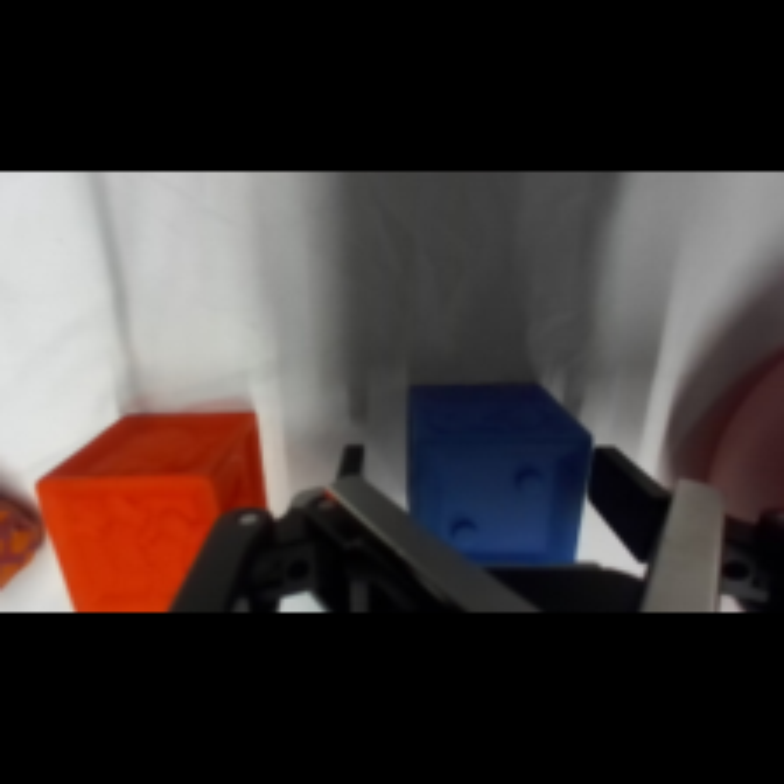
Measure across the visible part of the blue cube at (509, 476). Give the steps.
Real size ≈ 5.8 cm
Edges: (407, 476), (586, 476)
Size in the image = 586 - 407 = 179 px
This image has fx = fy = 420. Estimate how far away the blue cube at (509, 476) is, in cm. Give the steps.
Distance from the camera = focal length * real size / size in the image = 420 * 5.8 / 179 = 13.6 cm
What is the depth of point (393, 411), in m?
0.181
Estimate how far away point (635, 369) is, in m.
0.177
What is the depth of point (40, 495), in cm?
13.4
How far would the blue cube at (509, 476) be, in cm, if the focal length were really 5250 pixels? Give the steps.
Distance from the camera = focal length * real size / size in the image = 5250 * 5.8 / 179 = 170.1 cm
